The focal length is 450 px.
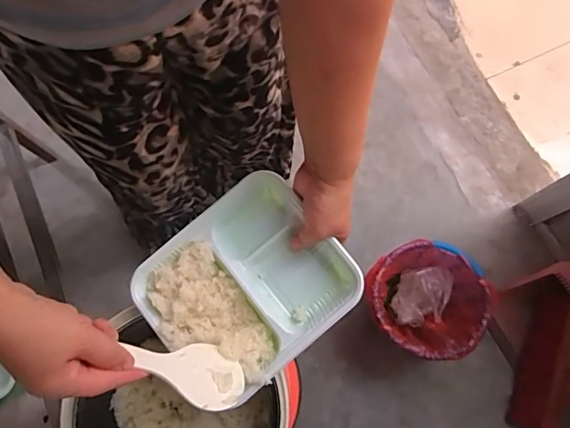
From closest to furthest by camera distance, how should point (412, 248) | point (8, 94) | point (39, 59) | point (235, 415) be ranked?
point (39, 59), point (235, 415), point (412, 248), point (8, 94)

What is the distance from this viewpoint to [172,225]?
1.078 meters

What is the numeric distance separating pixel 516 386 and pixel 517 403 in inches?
1.65

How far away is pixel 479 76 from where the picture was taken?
1463mm

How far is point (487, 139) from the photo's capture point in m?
1.395

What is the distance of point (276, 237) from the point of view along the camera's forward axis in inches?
20.91

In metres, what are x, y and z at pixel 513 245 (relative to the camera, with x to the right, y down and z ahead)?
(0.630, 0.086, 1.235)

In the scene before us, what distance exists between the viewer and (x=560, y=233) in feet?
4.043

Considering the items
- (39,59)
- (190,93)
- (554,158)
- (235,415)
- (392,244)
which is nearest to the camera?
(39,59)

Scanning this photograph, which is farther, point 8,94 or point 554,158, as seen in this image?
point 8,94

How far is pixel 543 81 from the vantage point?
1.480 meters

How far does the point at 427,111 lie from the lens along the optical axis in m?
1.368

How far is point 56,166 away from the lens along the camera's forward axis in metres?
1.356

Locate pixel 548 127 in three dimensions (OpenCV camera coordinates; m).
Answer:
(0.828, -0.273, 1.407)

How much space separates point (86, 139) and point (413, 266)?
81.6cm

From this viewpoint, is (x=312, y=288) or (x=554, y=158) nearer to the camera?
(x=312, y=288)

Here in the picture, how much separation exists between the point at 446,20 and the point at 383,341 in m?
1.091

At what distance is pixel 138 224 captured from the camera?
1.077 metres

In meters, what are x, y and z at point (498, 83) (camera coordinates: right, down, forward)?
(0.714, -0.436, 1.499)

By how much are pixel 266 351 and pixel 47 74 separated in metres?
0.382

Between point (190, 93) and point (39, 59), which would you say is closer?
point (39, 59)

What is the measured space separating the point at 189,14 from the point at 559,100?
4.726 feet

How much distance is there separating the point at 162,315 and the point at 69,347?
162 millimetres
